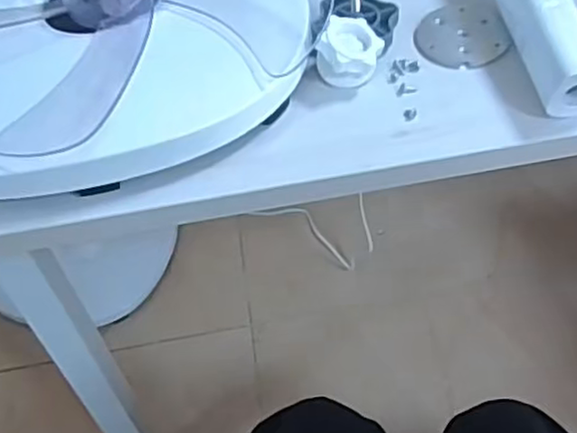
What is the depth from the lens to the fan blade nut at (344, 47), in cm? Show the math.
Edge pixels: (347, 17), (347, 89)
Actual size across the view ≈ 6.1 cm
Size in the image = 89 - 17 = 72 px
Focal length ≈ 680 px
Depth = focal length × actual size / size in the image = 680 × 6.1 / 72 = 57.6 cm
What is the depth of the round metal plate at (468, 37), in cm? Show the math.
Edge pixels: (413, 41), (510, 37)
Actual size across the view ≈ 8.7 cm
Size in the image = √((510 - 413)² + (41 - 37)²) = 97 px
Depth = focal length × actual size / size in the image = 680 × 8.7 / 97 = 61.0 cm
